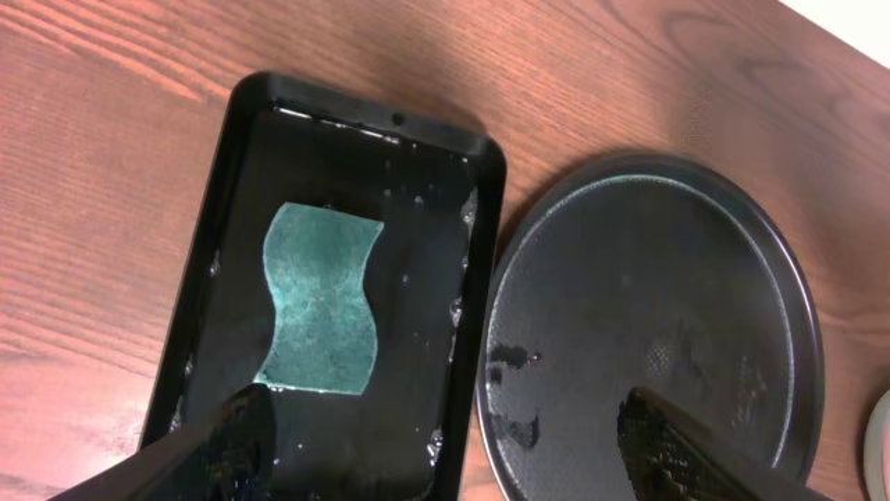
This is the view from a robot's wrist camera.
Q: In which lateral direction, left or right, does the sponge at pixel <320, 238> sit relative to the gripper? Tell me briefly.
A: Left.
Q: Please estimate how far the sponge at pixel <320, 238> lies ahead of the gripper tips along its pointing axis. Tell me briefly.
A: It's 0.19 m.
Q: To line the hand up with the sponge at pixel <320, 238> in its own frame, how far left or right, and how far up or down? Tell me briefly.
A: Shift 0.08 m to the left and 0.05 m down.
